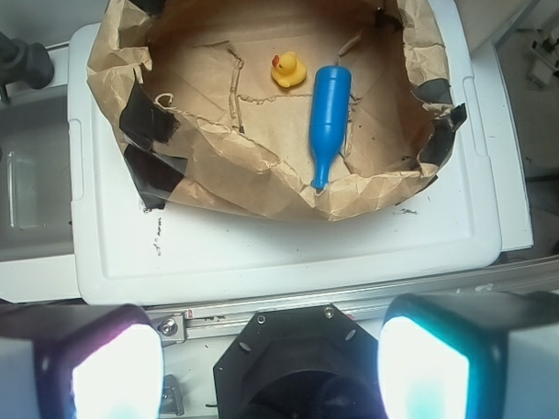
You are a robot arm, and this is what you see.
Looking at this photo, what's the depth of the duck at (288, 70), in centimeters? ~28.4 cm
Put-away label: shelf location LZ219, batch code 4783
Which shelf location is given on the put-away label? The shelf location is LZ219.
What depth does the camera see the spot at (486, 211) at, in centimeters? ~29.9 cm
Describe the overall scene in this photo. A crumpled brown paper container with black tape patches sits on a white plastic surface, with a yellow rubber duck and a blue bottle-shaped object inside it. Parts of a gripper with glowing, pale ends appear along the bottom edge. A grey bin is partly visible on the left.
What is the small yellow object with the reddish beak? It is a rubber duck.
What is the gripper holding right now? Nothing.
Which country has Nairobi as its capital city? Nairobi is the capital of Kenya.
